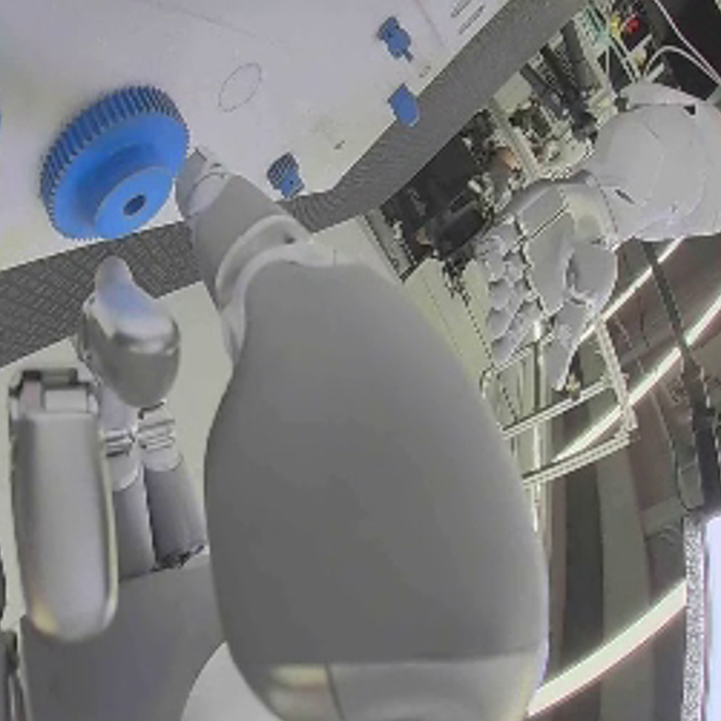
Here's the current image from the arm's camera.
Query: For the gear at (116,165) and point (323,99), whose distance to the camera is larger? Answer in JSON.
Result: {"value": "point (323,99)"}
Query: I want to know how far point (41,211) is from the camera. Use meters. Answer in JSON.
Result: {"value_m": 0.110}
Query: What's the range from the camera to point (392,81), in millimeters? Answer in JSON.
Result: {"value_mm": 278}
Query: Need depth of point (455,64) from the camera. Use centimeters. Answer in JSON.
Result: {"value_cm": 36.1}
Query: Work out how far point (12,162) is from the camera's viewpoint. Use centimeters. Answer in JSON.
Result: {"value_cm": 8.1}
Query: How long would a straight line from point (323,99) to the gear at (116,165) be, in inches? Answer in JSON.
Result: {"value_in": 6.0}
